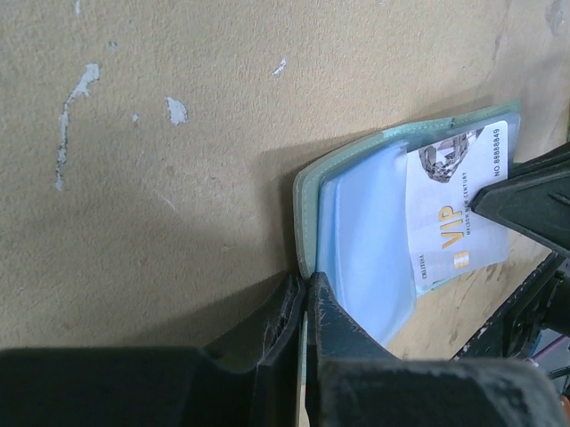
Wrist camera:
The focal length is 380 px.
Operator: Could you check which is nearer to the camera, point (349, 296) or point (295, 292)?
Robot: point (295, 292)
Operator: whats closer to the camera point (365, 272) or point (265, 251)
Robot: point (265, 251)
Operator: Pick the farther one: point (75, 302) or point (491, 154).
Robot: point (491, 154)
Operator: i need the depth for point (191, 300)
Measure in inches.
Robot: roughly 5 in
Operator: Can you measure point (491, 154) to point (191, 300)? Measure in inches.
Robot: roughly 6 in
